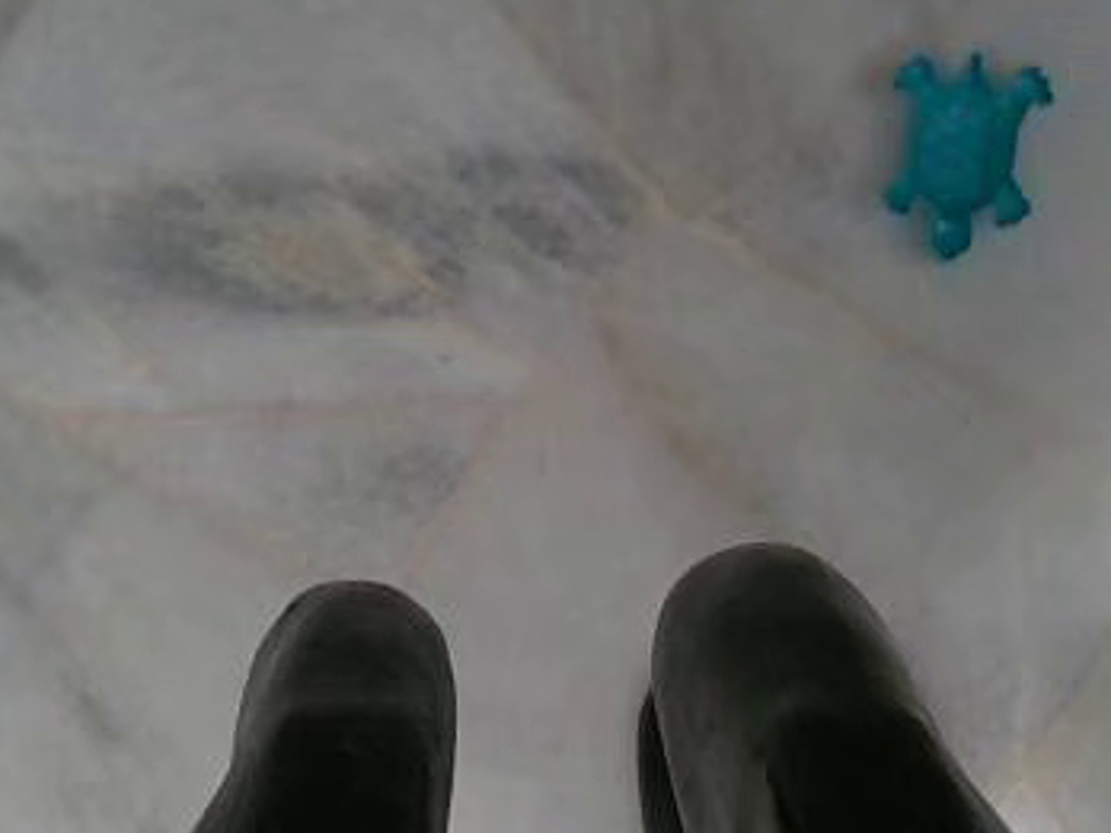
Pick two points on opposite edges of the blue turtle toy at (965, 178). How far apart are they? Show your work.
Physical size ~ 9.0 cm
Edge pixels: (959, 254), (976, 54)
Size in pixels = sqrt((976 - 959)**2 + (254 - 54)**2) = 201 px
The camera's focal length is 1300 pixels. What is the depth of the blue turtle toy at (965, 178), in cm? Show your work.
Depth = focal length * physical size / size in pixels = 1300 * 9.0 / 201 = 58.2 cm
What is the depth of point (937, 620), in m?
0.624
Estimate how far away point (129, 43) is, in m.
0.646
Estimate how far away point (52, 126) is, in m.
0.652
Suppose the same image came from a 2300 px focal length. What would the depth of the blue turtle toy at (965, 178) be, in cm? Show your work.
Depth = focal length * physical size / size in pixels = 2300 * 9.0 / 201 = 103.0 cm
